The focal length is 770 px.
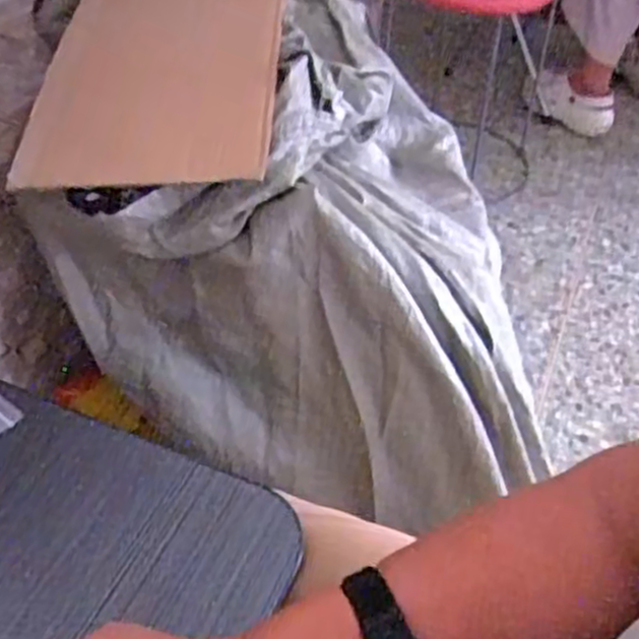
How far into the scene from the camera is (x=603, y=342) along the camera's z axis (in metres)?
1.342

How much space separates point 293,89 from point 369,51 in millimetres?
245

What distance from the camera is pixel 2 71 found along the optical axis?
849 mm

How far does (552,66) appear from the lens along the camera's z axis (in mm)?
1986

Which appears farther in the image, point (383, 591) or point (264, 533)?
point (264, 533)

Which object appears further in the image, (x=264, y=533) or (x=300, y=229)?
(x=300, y=229)

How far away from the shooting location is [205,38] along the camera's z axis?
729 millimetres

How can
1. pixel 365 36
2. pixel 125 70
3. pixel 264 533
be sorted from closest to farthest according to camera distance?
pixel 264 533 < pixel 125 70 < pixel 365 36

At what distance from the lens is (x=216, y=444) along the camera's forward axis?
0.761 meters

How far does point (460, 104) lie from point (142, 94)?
1398 millimetres

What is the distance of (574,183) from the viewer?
5.638 feet

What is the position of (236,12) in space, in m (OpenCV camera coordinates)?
(-0.080, -0.297, 0.739)

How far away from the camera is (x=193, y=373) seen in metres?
0.741

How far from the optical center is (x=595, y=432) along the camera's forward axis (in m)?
1.192

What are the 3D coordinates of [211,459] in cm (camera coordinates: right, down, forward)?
(-10.4, 13.6, 76.4)

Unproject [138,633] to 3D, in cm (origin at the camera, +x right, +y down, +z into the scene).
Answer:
(-9.3, 16.1, 41.0)

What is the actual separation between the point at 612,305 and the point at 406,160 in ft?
2.145

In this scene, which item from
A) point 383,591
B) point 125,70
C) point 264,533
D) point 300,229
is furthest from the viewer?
point 125,70

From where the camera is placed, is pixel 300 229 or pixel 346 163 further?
pixel 346 163

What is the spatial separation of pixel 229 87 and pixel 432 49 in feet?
5.092

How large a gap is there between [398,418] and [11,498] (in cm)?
34.2

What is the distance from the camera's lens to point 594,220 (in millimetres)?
1615

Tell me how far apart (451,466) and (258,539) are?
0.939 feet
